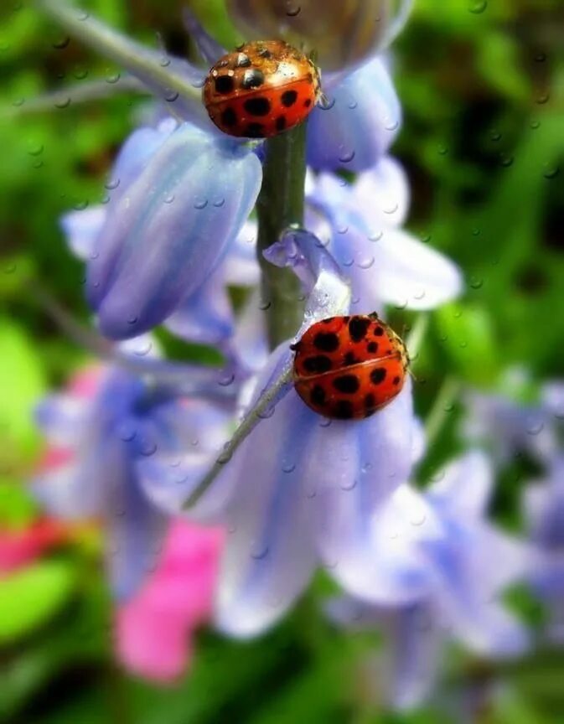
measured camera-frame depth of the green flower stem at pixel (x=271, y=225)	0.097 m
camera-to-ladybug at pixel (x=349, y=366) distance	0.091 m
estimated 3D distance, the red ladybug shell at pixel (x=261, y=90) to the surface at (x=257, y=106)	0.001 m
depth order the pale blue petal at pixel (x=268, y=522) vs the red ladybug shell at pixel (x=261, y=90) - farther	the pale blue petal
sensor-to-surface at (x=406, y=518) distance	0.114 m
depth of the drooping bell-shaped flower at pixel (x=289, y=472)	0.103 m
